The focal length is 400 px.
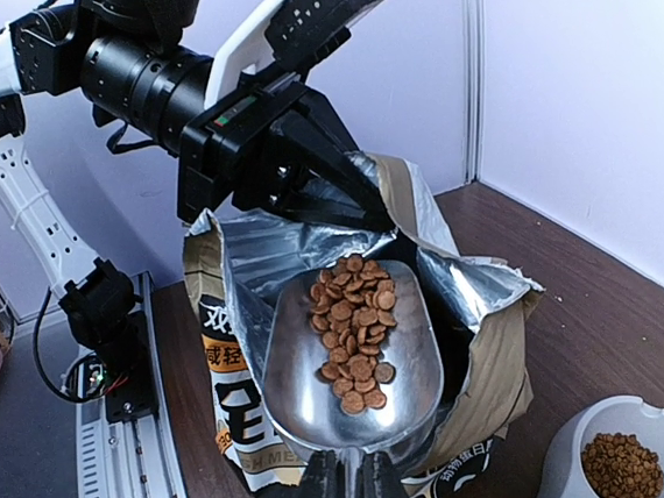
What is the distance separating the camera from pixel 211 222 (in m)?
0.17

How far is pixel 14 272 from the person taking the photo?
1.739 ft

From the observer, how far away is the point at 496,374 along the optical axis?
134 mm

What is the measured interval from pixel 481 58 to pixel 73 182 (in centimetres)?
80.8

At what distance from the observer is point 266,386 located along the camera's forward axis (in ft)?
0.44

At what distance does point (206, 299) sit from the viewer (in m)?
0.18

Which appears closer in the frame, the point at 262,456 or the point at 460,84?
the point at 262,456

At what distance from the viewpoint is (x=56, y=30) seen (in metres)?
0.17

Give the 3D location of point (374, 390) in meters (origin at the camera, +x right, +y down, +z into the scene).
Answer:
(0.016, 0.055, 0.145)

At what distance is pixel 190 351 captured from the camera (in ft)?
1.62

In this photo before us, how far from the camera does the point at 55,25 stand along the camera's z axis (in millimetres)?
173

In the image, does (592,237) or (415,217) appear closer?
(415,217)

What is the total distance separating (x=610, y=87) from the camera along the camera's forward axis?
49.4cm

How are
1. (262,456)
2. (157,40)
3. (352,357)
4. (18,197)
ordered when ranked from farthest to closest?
(18,197)
(262,456)
(157,40)
(352,357)

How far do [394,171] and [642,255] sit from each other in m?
0.60

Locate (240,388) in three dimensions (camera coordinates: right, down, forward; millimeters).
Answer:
(-48, 72, 194)

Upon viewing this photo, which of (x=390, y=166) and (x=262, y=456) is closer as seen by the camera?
(x=390, y=166)

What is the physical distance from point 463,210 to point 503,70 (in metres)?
0.31

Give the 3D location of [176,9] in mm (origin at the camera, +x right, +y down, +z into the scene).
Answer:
(-80, -123, 167)

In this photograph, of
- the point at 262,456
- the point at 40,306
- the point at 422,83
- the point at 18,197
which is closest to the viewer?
the point at 262,456

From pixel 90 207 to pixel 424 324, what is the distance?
1.957ft

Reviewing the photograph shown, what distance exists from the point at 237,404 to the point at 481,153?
2.646ft

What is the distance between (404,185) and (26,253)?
0.65 m
